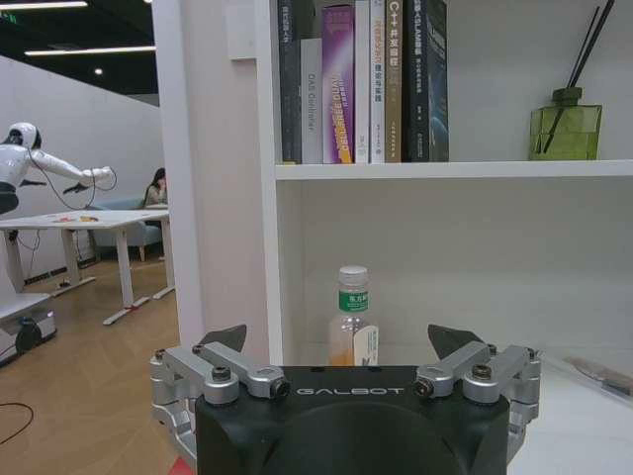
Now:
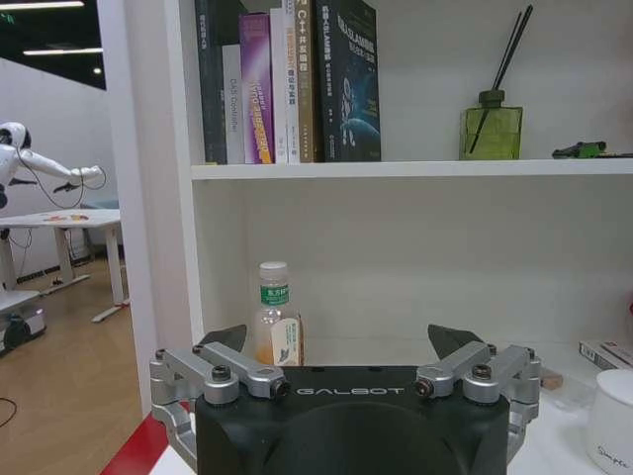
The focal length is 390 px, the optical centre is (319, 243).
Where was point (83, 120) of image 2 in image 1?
[89, 120]
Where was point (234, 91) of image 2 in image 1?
[313, 87]
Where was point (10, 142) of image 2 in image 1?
[21, 142]
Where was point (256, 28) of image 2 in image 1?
[341, 20]
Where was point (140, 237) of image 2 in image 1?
[190, 240]
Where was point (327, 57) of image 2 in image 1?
[418, 52]
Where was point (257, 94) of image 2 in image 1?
[339, 90]
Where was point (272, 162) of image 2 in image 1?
[352, 162]
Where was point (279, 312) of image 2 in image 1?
[358, 319]
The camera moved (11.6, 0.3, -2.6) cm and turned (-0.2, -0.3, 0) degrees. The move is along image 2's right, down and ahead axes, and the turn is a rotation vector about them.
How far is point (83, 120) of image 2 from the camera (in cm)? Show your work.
Match in image 1: (89, 120)
Lens distortion: small
Corrected for the turn = (89, 120) rotated by (0.2, 0.3, 0) degrees = (91, 119)
Parallax in x = 91 - 83 = 8 px, too small to triangulate
Depth ≈ 470.0 cm
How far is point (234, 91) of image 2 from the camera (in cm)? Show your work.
Match in image 1: (313, 87)
Lens distortion: small
Corrected for the turn = (313, 87) rotated by (0.2, 0.3, 0) degrees = (315, 85)
Parallax in x = 315 - 234 = 81 px
Pixels from centre = 315 - 319 = -4 px
Depth = (focal length × move right - pixels from centre × move ahead) / parallax = (390 × 11.6 - (-4) × (-2.6)) / 81 = (4524 - 10.4) / 81 = 4513.6 / 81 = 55.7 cm
